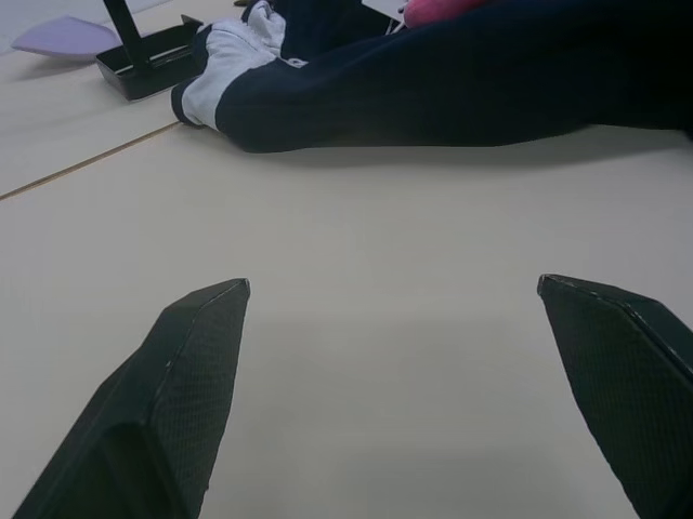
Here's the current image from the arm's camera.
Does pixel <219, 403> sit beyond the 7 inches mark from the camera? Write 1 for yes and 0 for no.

0

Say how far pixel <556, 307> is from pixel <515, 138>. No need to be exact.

7 inches

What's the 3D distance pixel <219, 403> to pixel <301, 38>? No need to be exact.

12 inches

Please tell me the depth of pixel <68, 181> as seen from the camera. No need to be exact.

11 inches

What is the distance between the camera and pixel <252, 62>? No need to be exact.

11 inches

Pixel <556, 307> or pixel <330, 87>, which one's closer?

pixel <556, 307>

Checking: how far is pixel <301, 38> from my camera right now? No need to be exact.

13 inches

